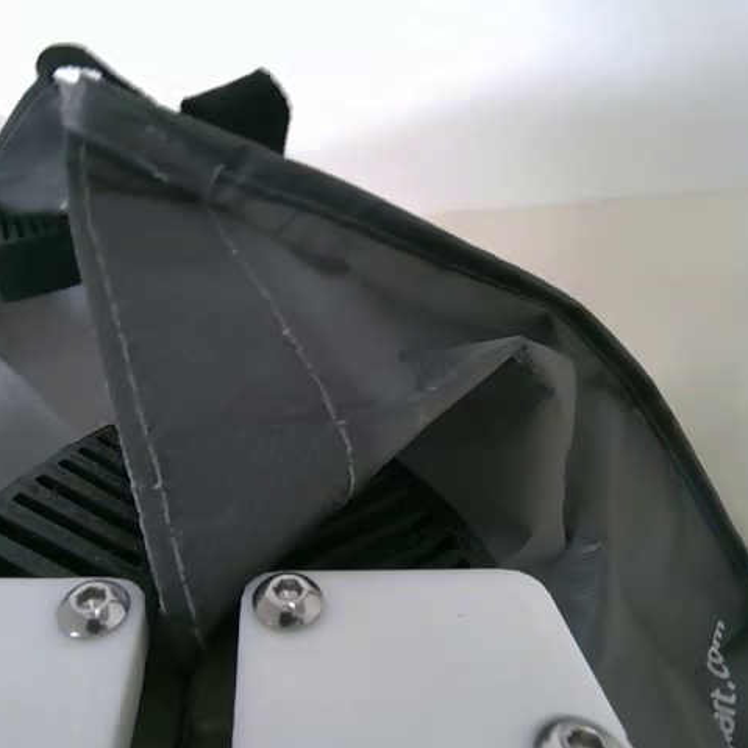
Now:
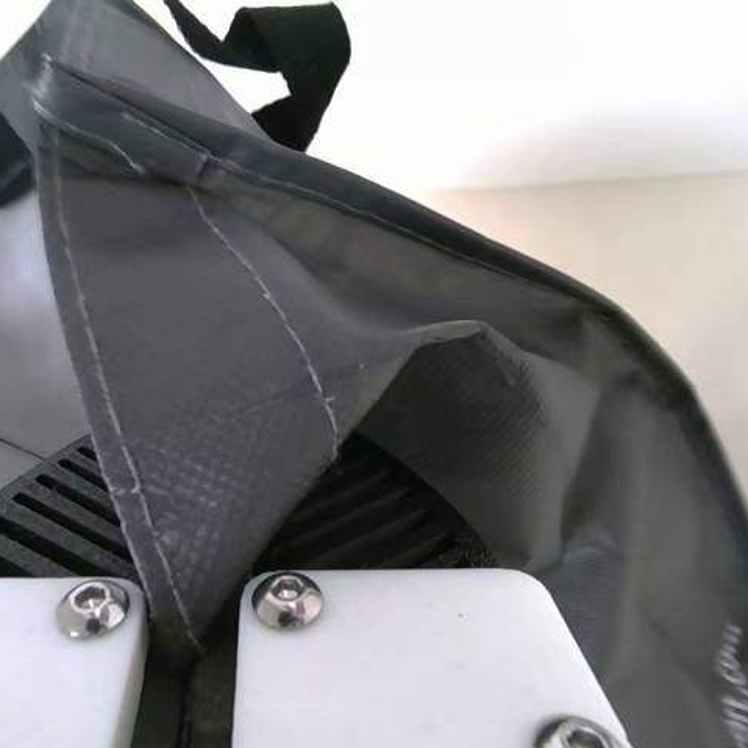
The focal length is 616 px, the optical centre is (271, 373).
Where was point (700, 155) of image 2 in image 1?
[694, 169]
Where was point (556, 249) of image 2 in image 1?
[561, 261]
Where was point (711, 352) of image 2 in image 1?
[708, 357]
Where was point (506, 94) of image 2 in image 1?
[505, 117]
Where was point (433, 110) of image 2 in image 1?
[437, 133]
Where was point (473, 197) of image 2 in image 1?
[482, 213]
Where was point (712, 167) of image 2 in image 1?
[707, 180]
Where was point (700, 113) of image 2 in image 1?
[689, 130]
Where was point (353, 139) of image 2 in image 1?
[364, 162]
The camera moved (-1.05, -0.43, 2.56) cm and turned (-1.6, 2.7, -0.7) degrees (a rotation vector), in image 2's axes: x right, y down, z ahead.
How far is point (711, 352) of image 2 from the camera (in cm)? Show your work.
In image 1: (708, 357)
Lens distortion: small
Without the rotation = (708, 357) rotated by (1.6, -2.7, 0.7) degrees = (666, 346)
Parallax in x = 666 - 711 = -45 px
Pixels from centre = 666 - 271 = 395 px
Depth = (focal length * move right - pixels from centre * move ahead) / parallax = (616 * (-1.05) - 395 * 2.56) / (-45) = (-646.8 - 1011.2) / (-45) = -1658 / (-45) = 36.8 cm
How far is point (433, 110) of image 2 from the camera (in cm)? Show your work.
In image 1: (437, 133)
Lens distortion: small
Without the rotation = (437, 133) rotated by (1.6, -2.7, 0.7) degrees = (411, 118)
Parallax in x = 411 - 433 = -22 px
Pixels from centre = 411 - 271 = 140 px
Depth = (focal length * move right - pixels from centre * move ahead) / parallax = (616 * (-1.05) - 140 * 2.56) / (-22) = (-646.8 - 358.4) / (-22) = -1005.2 / (-22) = 45.7 cm
